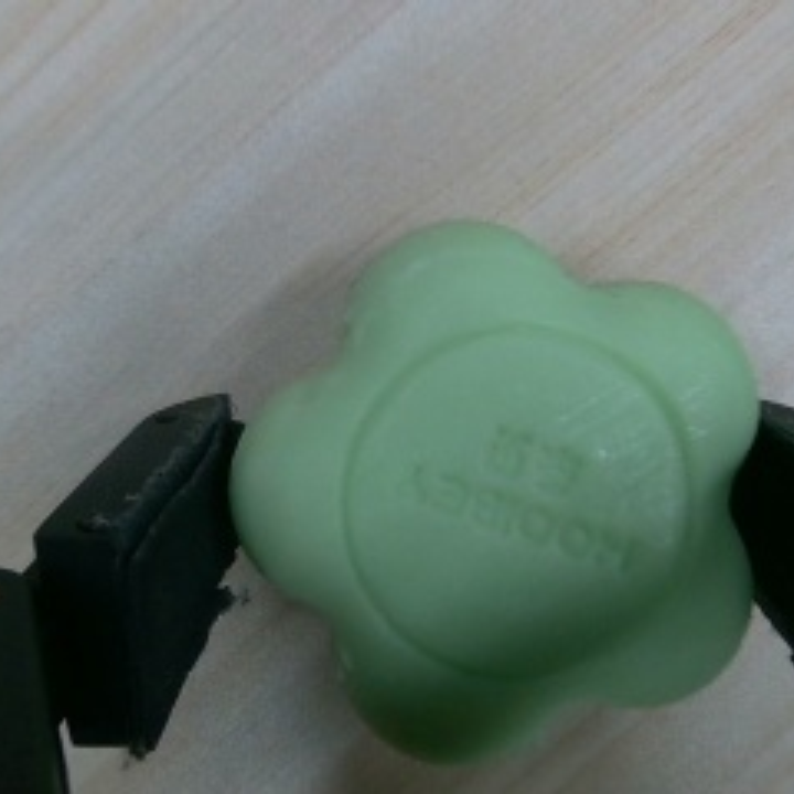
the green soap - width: 5.5 centimetres
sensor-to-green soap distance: 6.8 centimetres
